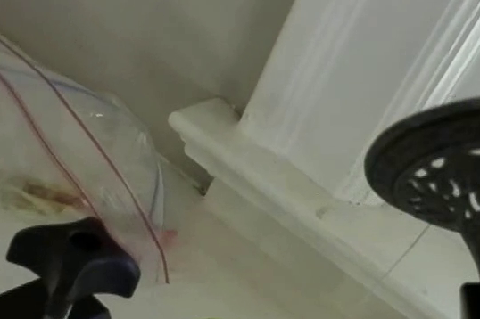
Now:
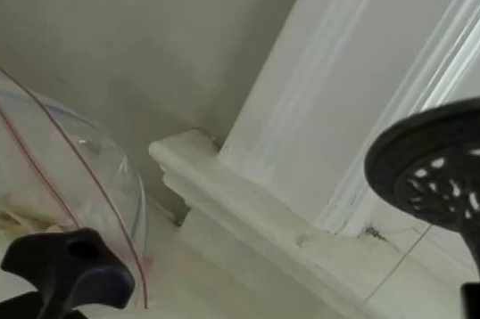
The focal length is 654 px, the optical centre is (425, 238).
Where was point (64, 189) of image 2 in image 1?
[77, 169]
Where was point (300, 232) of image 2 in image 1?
[320, 203]
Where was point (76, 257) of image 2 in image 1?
[79, 249]
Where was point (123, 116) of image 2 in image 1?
[144, 84]
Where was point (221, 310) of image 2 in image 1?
[244, 281]
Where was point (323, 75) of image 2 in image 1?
[340, 41]
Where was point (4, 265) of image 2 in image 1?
[9, 257]
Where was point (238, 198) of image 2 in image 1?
[258, 169]
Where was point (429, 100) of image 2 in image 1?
[451, 66]
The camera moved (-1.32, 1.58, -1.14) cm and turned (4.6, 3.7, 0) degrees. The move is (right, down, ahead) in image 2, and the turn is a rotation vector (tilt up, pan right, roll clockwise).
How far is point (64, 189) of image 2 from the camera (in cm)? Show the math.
Same point in image 1: (77, 169)
Lens distortion: small
With the camera's turn undone = (77, 169) rotated by (-4.6, -3.7, 0) degrees = (23, 220)
Disparity in x = 23 - 64 = -41 px
Pixels from centre = 23 - 425 = -402 px
Depth = (focal length × move right - pixels from centre × move ahead) / disparity = (654 × (-1.32) - (-402) × (-1.14)) / (-41) = (-863.28 - 458.28) / (-41) = -1321.56 / (-41) = 32.2 cm
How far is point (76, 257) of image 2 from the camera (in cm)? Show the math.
Same point in image 1: (79, 249)
Lens distortion: small
With the camera's turn undone = (79, 249) rotated by (-4.6, -3.7, 0) degrees = (21, 303)
Disparity in x = 21 - 76 = -55 px
Pixels from centre = 21 - 425 = -404 px
Depth = (focal length × move right - pixels from centre × move ahead) / disparity = (654 × (-1.32) - (-404) × (-1.14)) / (-55) = (-863.28 - 460.56) / (-55) = -1323.84 / (-55) = 24.1 cm
